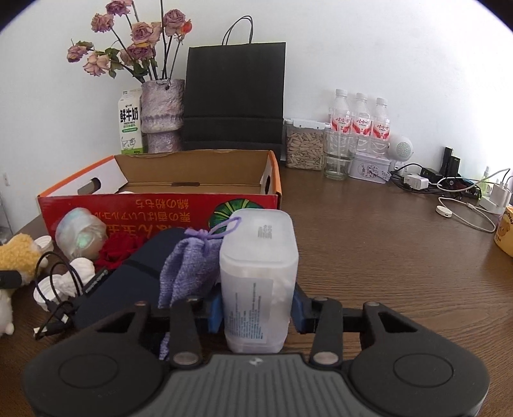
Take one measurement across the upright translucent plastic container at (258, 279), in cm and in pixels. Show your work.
Actual size ≈ 3.4 cm
Edges: (220, 281), (296, 281)
Size in the image = 296 - 220 = 76 px
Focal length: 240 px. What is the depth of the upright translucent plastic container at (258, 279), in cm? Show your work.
Distance = focal length × actual size / size in the image = 240 × 3.4 / 76 = 10.7 cm
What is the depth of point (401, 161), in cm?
58.3
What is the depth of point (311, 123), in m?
0.523
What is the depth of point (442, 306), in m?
0.184
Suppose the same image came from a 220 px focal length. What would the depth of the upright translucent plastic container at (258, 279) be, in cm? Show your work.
Distance = focal length × actual size / size in the image = 220 × 3.4 / 76 = 9.8 cm
